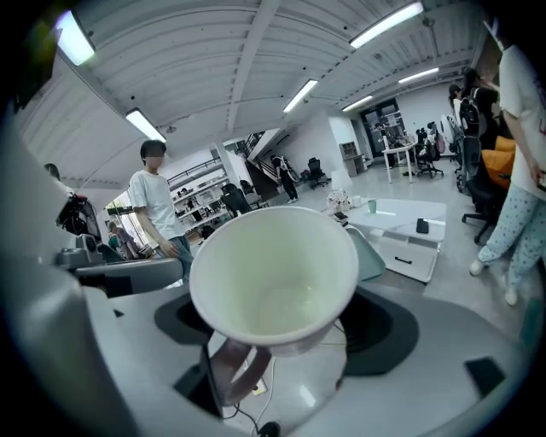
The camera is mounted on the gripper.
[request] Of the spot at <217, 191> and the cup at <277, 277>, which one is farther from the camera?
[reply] It would be the spot at <217, 191>.
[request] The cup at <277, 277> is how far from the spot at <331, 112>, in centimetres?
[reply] That's roughly 567.7 centimetres.
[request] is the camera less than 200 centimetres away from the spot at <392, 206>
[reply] Yes
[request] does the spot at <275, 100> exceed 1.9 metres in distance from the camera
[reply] Yes
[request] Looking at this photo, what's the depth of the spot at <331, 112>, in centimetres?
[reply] Roughly 372.6 centimetres from the viewpoint.
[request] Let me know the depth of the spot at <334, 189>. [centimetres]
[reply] Looks like 117.6 centimetres.
